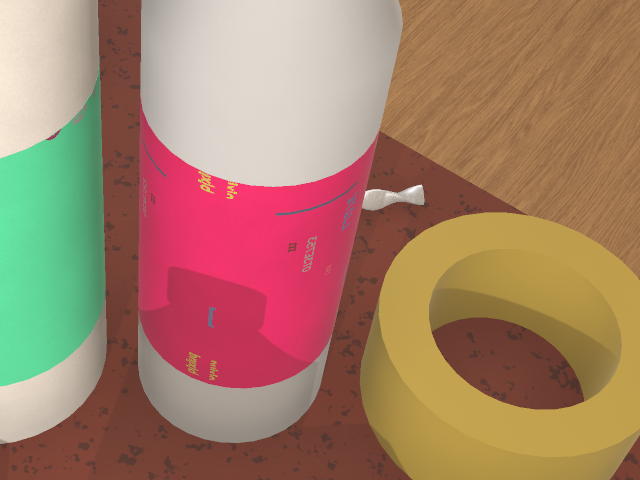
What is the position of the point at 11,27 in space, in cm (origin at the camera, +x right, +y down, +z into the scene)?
(-7.9, -5.4, 29.7)

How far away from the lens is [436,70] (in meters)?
1.766

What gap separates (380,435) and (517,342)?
0.270 feet

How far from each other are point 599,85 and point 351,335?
1.389m

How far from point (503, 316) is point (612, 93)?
53.16 inches

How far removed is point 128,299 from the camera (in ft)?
1.618

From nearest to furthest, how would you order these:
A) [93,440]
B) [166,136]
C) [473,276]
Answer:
1. [166,136]
2. [93,440]
3. [473,276]

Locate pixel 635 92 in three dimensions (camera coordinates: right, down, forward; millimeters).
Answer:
(485, -227, 1791)

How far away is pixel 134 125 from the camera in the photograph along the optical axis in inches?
21.99

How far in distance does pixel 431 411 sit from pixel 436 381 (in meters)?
0.013

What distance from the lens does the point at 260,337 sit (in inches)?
15.80

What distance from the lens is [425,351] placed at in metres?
0.436

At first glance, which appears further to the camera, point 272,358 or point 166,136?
point 272,358

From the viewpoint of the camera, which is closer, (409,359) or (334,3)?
(334,3)

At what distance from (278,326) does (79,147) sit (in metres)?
0.094

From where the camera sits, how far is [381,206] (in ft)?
1.776

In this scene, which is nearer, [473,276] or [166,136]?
[166,136]

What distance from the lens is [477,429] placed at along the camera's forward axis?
41.7cm

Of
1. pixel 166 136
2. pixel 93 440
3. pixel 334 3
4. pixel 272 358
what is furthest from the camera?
pixel 93 440

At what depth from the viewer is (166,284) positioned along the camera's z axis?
1.293 ft

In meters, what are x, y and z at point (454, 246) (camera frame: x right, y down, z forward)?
(0.054, 0.003, 0.471)

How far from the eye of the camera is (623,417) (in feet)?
1.405

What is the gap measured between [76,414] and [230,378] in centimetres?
7.4
